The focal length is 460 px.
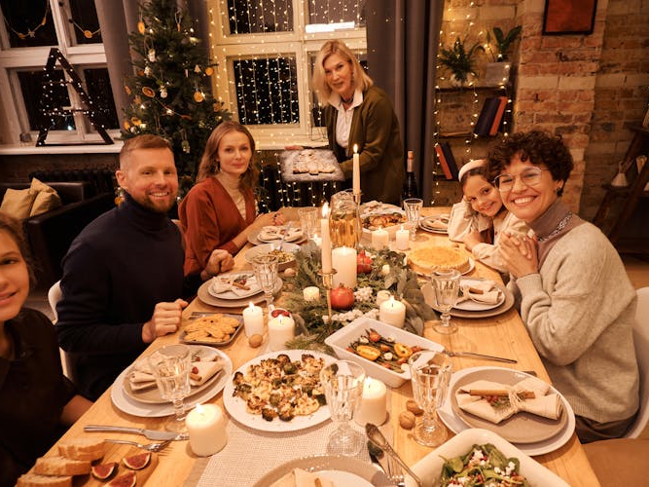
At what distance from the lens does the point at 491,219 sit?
2.25 m

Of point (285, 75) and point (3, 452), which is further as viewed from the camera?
point (285, 75)

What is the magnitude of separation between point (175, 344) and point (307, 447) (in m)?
0.61

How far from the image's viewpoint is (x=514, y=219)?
6.56 feet

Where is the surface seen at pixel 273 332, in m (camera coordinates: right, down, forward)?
(-0.15, 0.26, 1.37)

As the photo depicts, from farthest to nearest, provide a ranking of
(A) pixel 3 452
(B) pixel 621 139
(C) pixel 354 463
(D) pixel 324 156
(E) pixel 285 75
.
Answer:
1. (E) pixel 285 75
2. (B) pixel 621 139
3. (D) pixel 324 156
4. (A) pixel 3 452
5. (C) pixel 354 463

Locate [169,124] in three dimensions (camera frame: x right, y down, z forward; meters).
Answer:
(-1.35, -1.04, 4.08)

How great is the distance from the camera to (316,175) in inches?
113

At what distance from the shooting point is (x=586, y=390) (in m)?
1.44

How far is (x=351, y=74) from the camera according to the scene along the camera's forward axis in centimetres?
336

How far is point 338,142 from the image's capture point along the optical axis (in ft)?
12.1

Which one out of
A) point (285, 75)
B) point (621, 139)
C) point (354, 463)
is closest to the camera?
point (354, 463)

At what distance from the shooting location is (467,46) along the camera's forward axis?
13.3 feet

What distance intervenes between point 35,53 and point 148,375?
529cm

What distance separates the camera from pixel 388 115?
11.2ft

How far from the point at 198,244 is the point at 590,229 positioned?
6.09 ft

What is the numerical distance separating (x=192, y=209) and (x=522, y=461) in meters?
2.08

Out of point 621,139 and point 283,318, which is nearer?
point 283,318

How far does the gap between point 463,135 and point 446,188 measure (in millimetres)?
554

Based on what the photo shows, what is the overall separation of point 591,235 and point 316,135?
374 centimetres

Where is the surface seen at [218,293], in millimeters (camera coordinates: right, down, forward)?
(-398, 188, 1747)

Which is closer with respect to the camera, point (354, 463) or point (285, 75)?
point (354, 463)

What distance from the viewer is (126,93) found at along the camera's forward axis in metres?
4.58
